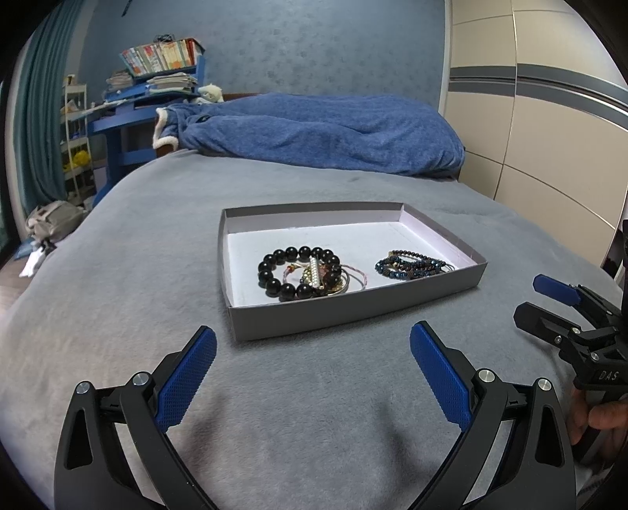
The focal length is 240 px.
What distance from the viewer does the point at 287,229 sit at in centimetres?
33.3

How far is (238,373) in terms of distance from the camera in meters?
0.143

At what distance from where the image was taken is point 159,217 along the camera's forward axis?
33.4 centimetres

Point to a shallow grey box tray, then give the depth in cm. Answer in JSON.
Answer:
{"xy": [353, 318], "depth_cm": 19.1}

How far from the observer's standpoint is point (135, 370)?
0.407 ft

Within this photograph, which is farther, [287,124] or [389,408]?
[287,124]

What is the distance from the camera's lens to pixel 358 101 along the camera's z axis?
3.514 feet

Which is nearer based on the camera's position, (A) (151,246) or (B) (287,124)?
(A) (151,246)

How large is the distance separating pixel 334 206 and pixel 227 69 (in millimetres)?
1669

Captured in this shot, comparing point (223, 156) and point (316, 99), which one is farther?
point (316, 99)

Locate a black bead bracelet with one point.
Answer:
[271, 271]

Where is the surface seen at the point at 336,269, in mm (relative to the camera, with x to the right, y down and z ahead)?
(21, 10, 227)

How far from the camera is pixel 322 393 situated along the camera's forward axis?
138mm

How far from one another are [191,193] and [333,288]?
1.272 ft

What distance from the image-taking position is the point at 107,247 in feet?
0.782

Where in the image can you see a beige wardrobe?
[550,137]

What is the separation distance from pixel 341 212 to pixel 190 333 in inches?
10.53

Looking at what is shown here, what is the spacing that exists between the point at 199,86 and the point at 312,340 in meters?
1.749

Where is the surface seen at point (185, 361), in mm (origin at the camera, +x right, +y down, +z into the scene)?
(-50, 40, 78)

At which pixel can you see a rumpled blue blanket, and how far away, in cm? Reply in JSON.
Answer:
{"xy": [326, 133], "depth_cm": 88.7}

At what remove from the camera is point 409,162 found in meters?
0.904
